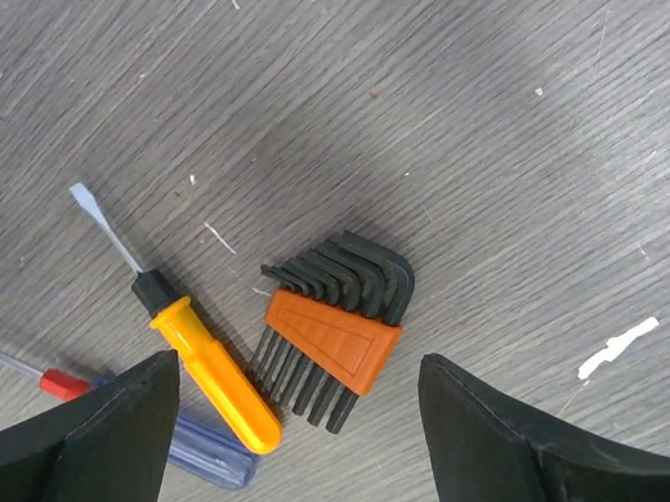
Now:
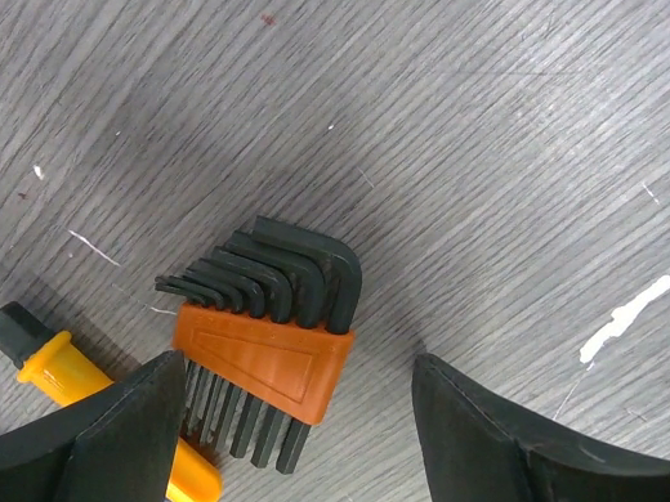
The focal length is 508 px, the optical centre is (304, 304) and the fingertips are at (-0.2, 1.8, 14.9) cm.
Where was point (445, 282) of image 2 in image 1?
[477, 299]
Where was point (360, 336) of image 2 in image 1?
[407, 332]
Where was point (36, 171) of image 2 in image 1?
[191, 178]
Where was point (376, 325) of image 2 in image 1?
[420, 325]
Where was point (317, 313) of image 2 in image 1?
[376, 308]
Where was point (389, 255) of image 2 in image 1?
[437, 272]
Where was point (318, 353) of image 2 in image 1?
[373, 339]
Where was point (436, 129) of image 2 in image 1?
[483, 184]
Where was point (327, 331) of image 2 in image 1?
[383, 323]
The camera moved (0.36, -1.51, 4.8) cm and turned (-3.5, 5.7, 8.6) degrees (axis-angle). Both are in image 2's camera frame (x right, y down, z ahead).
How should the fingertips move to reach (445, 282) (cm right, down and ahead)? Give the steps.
Same point in image 1: (477, 299)
Lens distortion: small
Corrected for the turn = (477, 299) rotated by (3.5, -5.7, -8.6) degrees = (418, 247)
Parallax in y = 247 - 282 = -35 px
Pixels from centre = 247 - 304 = -57 px
Depth = (focal length × move down - pixels from centre × move ahead) / parallax = (508 × (-1.51) - (-57) × 4.8) / (-35) = (-767.08 - (-273.6)) / (-35) = -493.48 / (-35) = 14.1 cm
Right of the camera = (x - centre x) × depth / focal length = (445 - 304) × 14.1 / 508 = 3.9 cm
Down from the camera = (y - centre y) × depth / focal length = (282 - 304) × 14.1 / 508 = -0.6 cm
Offset = (right, down, depth) - fingertips = (3.9, -0.6, 14.1) - (-0.2, 1.8, 14.9) = (4.1, -2.4, -0.8) cm
Between the fingers? no
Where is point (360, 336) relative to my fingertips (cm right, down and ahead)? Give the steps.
Same point in image 1: (407, 332)
Lens distortion: small
Corrected for the turn = (407, 332) rotated by (3.5, -5.7, -8.6) degrees = (356, 289)
Parallax in y = 289 - 336 = -47 px
Pixels from centre = 289 - 304 = -15 px
Depth = (focal length × move down - pixels from centre × move ahead) / parallax = (508 × (-1.51) - (-15) × 4.8) / (-47) = (-767.08 - (-72)) / (-47) = -695.08 / (-47) = 14.8 cm
Right of the camera = (x - centre x) × depth / focal length = (360 - 304) × 14.8 / 508 = 1.6 cm
Down from the camera = (y - centre y) × depth / focal length = (336 - 304) × 14.8 / 508 = 0.9 cm
Offset = (right, down, depth) - fingertips = (1.6, 0.9, 14.8) - (-0.2, 1.8, 14.9) = (1.8, -0.9, -0.1) cm
Between the fingers? maybe
